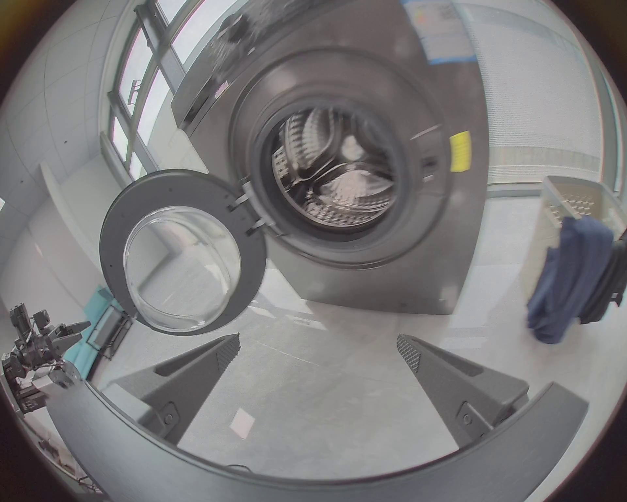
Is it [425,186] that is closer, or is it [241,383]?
[425,186]

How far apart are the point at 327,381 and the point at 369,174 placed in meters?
0.68

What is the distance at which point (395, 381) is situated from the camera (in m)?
0.37

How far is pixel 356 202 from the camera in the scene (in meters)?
0.56

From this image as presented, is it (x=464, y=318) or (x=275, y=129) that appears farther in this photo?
(x=464, y=318)

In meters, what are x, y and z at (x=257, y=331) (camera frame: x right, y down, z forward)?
(-0.257, 0.368, 0.714)

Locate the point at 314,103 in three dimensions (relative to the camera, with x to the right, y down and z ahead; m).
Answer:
(0.000, -0.220, 0.205)

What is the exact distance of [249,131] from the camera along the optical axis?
278 mm

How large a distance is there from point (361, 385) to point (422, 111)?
617 mm

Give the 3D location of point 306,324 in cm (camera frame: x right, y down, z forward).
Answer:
(-3.0, 29.4, 64.5)

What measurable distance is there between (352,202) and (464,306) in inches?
20.17

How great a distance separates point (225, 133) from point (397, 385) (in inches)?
29.33

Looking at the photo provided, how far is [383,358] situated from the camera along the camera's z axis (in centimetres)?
43.3

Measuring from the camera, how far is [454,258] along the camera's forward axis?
28.5 centimetres

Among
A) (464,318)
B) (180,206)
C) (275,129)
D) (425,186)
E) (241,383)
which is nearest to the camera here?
(425,186)

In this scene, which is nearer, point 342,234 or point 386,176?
point 342,234

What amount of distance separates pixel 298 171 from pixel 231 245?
15.75 inches

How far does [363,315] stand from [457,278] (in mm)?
345

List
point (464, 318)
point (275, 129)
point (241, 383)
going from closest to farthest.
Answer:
point (275, 129) → point (464, 318) → point (241, 383)

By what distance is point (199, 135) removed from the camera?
1.029 feet

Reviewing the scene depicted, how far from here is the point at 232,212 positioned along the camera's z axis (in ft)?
1.23

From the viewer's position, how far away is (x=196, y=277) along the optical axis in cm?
135.7

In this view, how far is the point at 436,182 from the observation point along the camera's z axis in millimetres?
216
